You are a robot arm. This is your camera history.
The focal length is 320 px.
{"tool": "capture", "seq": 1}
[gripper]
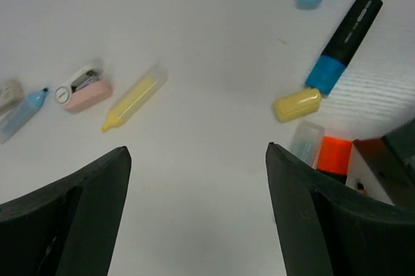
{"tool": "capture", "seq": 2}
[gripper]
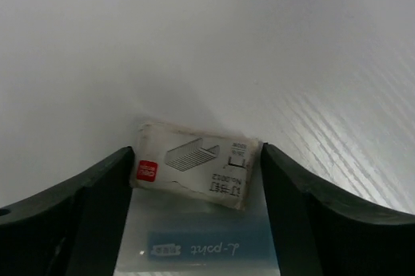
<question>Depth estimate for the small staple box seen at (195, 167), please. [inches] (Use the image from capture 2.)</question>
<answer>5.3 inches.</answer>
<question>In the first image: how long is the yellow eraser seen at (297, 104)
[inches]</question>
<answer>1.9 inches.</answer>
